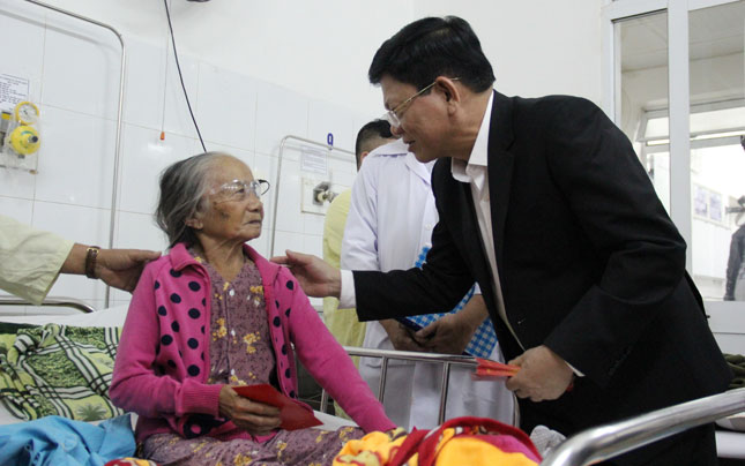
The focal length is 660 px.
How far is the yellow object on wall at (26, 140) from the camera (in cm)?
284.8
